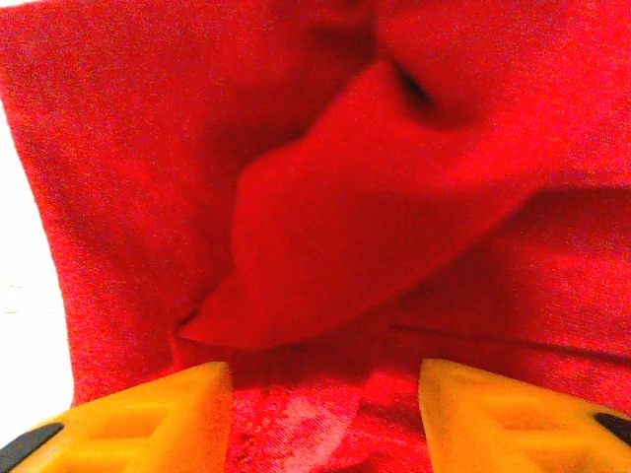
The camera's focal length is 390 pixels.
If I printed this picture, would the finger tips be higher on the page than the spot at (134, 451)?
yes

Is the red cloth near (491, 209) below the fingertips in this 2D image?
no

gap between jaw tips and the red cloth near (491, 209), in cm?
roughly 5.5 centimeters

